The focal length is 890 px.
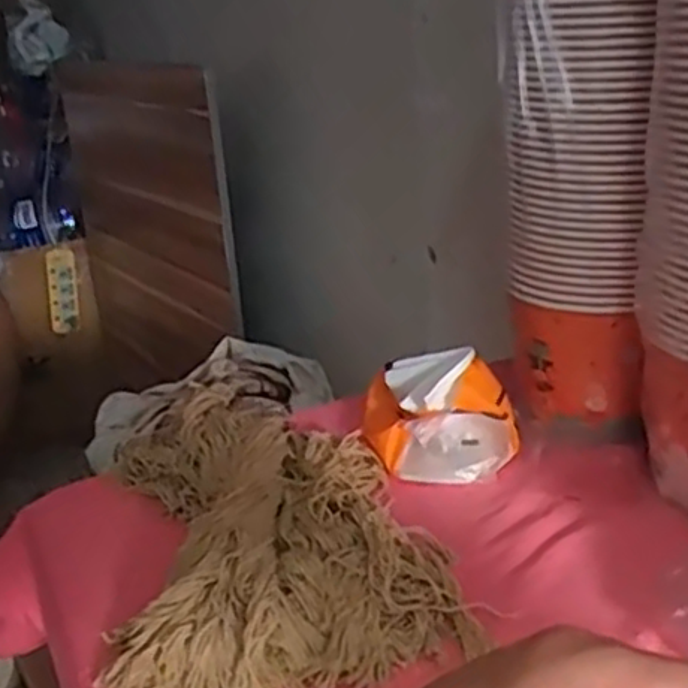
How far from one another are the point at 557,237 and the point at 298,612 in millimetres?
387

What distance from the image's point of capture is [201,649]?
1.835 ft

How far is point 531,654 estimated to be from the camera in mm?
251

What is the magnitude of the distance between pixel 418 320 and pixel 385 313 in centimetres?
7.4

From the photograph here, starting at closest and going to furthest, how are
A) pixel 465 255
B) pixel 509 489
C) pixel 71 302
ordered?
pixel 509 489 < pixel 465 255 < pixel 71 302

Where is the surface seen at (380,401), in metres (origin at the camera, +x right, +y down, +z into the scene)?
(0.035, 0.054, 0.842)

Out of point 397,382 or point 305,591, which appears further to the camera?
point 397,382

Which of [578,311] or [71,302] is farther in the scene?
[71,302]

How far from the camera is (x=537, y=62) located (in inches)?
27.68

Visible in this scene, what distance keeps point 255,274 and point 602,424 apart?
1030 mm

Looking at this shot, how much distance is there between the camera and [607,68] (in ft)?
2.225

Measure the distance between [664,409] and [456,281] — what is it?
72.0cm

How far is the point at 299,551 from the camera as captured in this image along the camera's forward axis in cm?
60.5

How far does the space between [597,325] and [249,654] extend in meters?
0.401

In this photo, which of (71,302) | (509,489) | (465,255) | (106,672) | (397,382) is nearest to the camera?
(106,672)

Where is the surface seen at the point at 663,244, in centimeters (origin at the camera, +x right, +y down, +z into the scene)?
(23.5, -7.3, 65.0)

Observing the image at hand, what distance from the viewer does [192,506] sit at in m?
0.734

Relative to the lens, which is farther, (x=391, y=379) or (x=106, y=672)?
(x=391, y=379)

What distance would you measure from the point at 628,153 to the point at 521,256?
141 mm

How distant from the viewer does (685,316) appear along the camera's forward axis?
640 millimetres

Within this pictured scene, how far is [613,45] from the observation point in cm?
67.0

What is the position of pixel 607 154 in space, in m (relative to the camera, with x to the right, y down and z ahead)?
(0.208, -0.149, 0.697)

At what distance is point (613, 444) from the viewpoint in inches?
31.33
